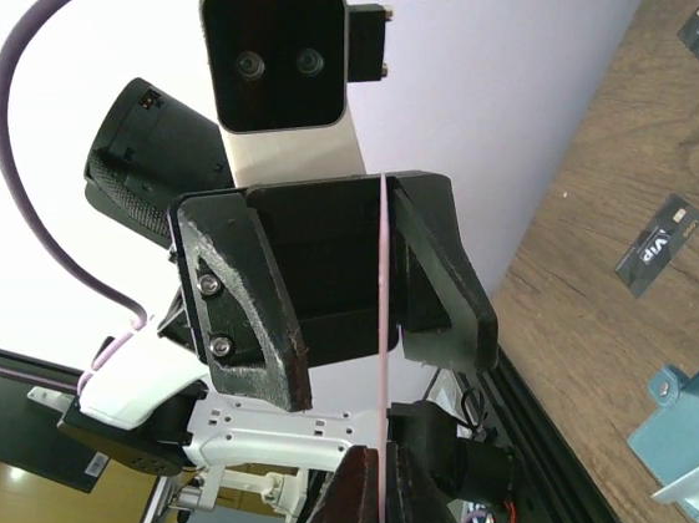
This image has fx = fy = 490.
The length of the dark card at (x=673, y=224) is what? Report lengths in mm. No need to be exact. 83 mm
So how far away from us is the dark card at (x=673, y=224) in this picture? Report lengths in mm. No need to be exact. 412 mm
